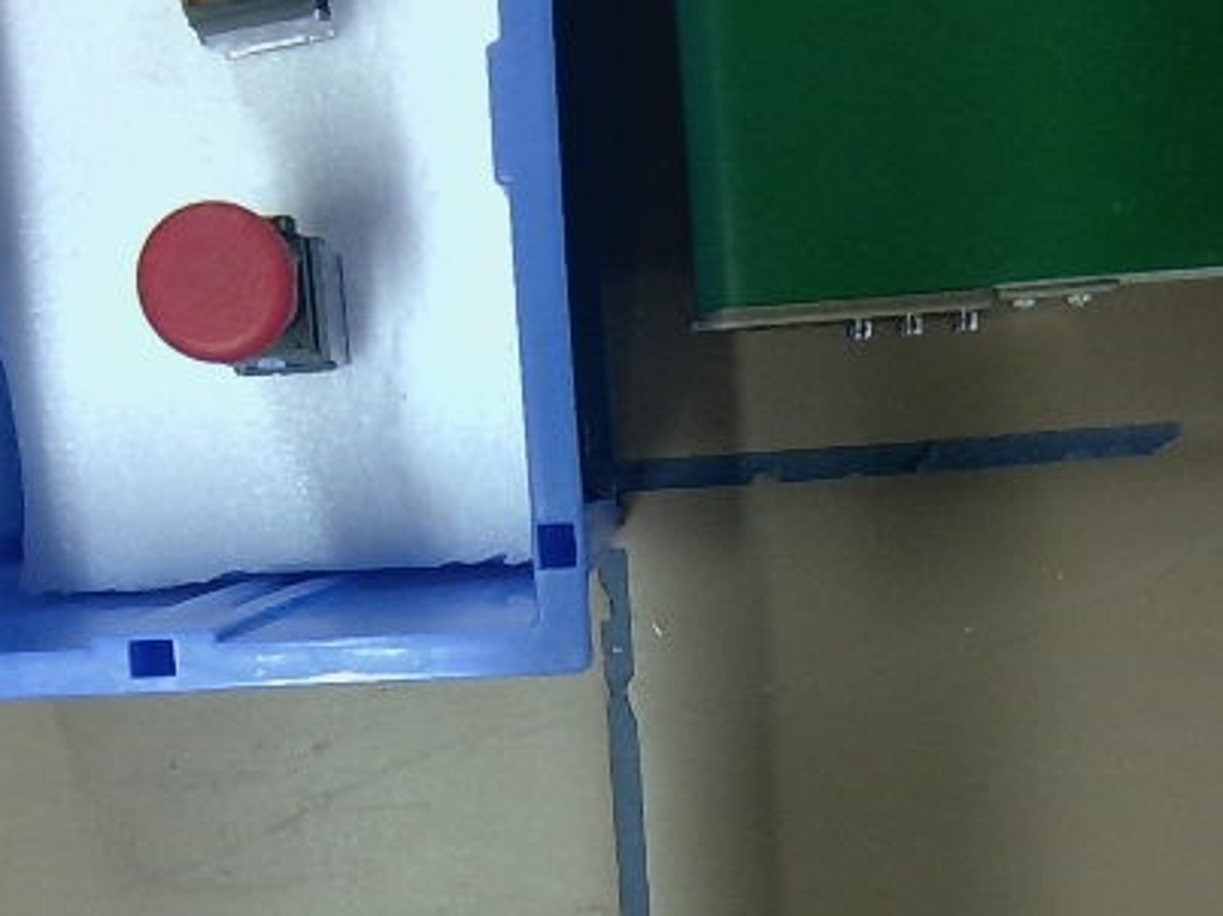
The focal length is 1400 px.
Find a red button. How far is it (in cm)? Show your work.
Position in the image: (213, 265)
Edges: (218, 204), (218, 362)
Size in pixels = 362 - 204 = 158 px
True size ≈ 3.9 cm
Depth = focal length * true size / size in pixels = 1400 * 3.9 / 158 = 34.6 cm
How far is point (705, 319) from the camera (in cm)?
37.4
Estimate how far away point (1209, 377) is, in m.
0.440
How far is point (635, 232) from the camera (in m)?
0.436
